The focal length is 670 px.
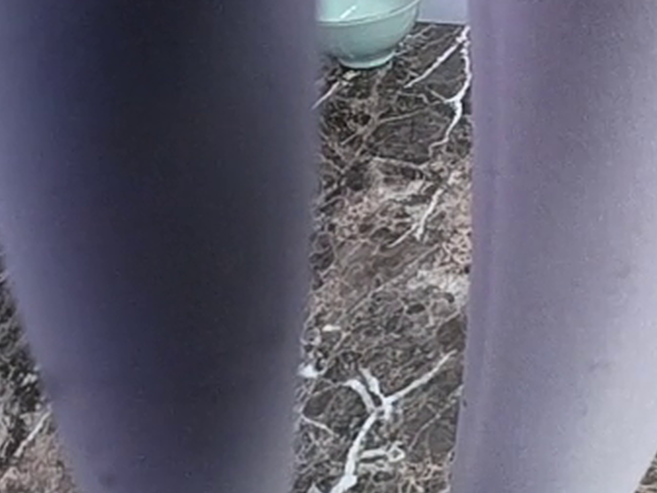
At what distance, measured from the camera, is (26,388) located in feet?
1.210

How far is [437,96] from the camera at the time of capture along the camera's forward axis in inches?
20.50

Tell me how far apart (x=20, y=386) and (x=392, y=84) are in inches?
14.47

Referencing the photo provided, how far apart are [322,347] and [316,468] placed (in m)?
0.074

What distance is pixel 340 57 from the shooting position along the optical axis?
0.565 m

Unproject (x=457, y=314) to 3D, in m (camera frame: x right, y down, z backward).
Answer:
(0.071, 0.037, -0.364)

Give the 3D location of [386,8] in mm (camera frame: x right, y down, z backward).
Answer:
(56, -208, -568)

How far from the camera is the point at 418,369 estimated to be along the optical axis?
0.342m

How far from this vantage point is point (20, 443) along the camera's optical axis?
1.115 feet

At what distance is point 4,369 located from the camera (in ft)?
1.253

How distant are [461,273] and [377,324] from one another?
0.192ft

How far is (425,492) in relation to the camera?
0.292 m

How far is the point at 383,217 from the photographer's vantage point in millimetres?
430

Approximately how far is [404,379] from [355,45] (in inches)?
12.25

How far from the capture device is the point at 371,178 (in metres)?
0.460

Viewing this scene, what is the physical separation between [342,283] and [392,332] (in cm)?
4.9

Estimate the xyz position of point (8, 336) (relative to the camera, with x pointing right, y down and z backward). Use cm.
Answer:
(-20.8, 6.2, -40.4)
